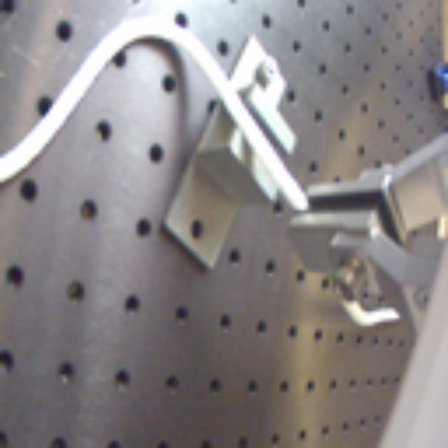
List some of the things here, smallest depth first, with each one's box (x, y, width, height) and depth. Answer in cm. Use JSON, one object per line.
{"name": "white cable", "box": [0, 18, 308, 192], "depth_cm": 12.1}
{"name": "metal bracket", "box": [164, 38, 134, 228], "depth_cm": 15.9}

